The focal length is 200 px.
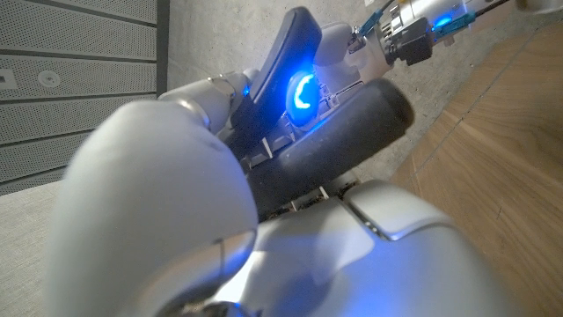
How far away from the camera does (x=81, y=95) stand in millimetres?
1022

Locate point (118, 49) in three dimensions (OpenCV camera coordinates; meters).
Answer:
(-0.845, -0.554, 1.048)

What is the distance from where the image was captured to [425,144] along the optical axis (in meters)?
0.682

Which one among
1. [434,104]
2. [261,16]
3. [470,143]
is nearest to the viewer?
[470,143]

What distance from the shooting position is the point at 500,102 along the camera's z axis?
1.371 feet

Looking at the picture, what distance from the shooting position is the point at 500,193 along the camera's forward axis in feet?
0.942

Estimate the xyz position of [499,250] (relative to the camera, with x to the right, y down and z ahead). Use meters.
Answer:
(0.271, 0.098, 0.240)

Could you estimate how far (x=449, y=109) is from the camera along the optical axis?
651 mm

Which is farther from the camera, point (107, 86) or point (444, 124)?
point (107, 86)

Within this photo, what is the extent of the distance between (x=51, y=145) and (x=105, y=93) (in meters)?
0.347

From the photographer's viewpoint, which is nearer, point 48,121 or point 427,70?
point 427,70

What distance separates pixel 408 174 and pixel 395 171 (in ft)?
0.497

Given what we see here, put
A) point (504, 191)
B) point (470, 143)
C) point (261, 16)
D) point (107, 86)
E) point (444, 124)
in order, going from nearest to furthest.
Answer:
point (504, 191) → point (470, 143) → point (444, 124) → point (261, 16) → point (107, 86)

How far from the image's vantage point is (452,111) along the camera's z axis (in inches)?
24.30

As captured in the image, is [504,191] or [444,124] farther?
[444,124]

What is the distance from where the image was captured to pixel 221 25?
3.384 ft

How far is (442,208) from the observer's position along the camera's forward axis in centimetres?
39.6

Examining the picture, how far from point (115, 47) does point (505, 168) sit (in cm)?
151.5

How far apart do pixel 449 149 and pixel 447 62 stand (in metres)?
0.332

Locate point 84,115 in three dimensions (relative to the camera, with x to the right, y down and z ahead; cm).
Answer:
(-104.7, -23.7, 107.3)

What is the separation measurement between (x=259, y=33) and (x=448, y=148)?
2.846 feet

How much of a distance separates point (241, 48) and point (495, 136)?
1.008 m

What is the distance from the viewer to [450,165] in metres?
0.457
